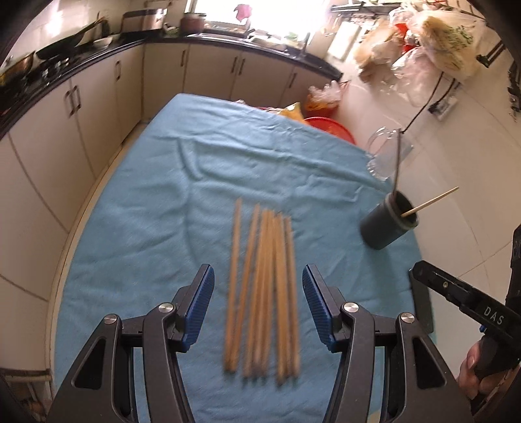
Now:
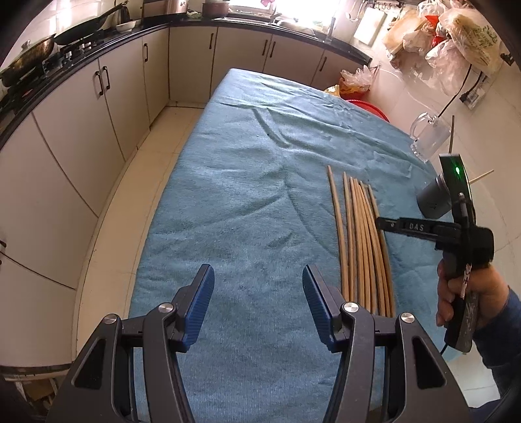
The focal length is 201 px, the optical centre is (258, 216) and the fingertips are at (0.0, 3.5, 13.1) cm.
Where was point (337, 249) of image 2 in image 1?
[227, 288]
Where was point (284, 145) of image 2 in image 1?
[195, 178]
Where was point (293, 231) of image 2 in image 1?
[182, 269]
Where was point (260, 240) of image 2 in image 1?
[149, 276]
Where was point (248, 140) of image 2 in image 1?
[161, 175]
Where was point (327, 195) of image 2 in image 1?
[228, 231]
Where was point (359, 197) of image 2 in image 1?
[268, 231]
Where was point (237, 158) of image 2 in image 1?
[145, 196]
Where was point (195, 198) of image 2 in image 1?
[103, 235]
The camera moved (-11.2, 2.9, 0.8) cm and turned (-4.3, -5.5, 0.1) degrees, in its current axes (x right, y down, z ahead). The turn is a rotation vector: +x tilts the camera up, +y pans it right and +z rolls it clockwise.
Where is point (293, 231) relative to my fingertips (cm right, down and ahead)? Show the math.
In image 1: (182, 269)
Lens distortion: too large to triangulate
Depth ~ 22.9 cm
Right of the camera = (x - centre x) * depth / focal length = (293 - 258) * 22.9 / 201 = 4.0 cm
Down from the camera = (y - centre y) * depth / focal length = (231 - 216) * 22.9 / 201 = 1.7 cm
From the fingertips = (right, down, depth) - fingertips = (4.0, 1.7, 22.9) - (0.0, 3.5, 13.1) = (4.0, -1.8, 9.8) cm
Between the fingers? no
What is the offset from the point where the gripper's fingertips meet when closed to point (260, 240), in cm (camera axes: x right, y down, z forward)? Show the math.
In image 1: (149, 276)
Lens distortion: too large to triangulate
Depth ~ 21.3 cm
Right of the camera = (x - centre x) * depth / focal length = (260 - 258) * 21.3 / 201 = 0.2 cm
Down from the camera = (y - centre y) * depth / focal length = (240 - 216) * 21.3 / 201 = 2.5 cm
From the fingertips = (right, down, depth) - fingertips = (0.2, 2.5, 21.3) - (0.0, 3.5, 13.1) = (0.2, -1.0, 8.2) cm
Between the fingers? no
